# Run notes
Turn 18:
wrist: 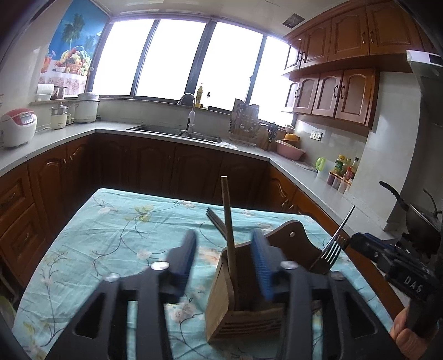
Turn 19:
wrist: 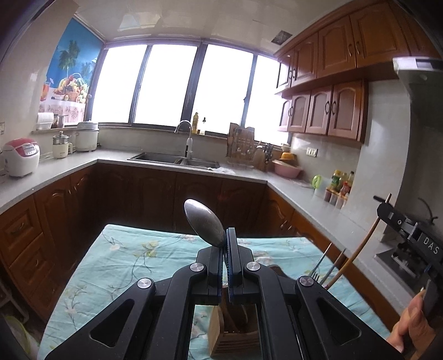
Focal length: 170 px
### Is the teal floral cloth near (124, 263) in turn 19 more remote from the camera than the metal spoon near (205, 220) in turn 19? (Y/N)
Y

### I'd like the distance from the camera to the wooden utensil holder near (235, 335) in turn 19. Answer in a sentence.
The wooden utensil holder near (235, 335) in turn 19 has a depth from the camera of 6 inches.

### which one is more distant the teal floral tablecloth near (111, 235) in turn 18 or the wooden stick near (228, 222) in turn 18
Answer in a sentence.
Of the two, the teal floral tablecloth near (111, 235) in turn 18 and the wooden stick near (228, 222) in turn 18, the farther is the teal floral tablecloth.

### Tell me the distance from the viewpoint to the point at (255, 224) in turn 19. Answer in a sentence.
The estimated depth of the point at (255, 224) in turn 19 from the camera is 57 inches.

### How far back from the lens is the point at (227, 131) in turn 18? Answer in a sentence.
The point at (227, 131) in turn 18 sits 67 inches from the camera.

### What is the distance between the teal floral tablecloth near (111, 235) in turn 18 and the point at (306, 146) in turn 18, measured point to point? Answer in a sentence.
Taking depth into account, the teal floral tablecloth near (111, 235) in turn 18 and the point at (306, 146) in turn 18 are 74 inches apart.

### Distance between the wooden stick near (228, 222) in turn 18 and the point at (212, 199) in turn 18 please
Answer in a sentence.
In the real scene, the wooden stick near (228, 222) in turn 18 and the point at (212, 199) in turn 18 are separated by 50 inches, point to point.

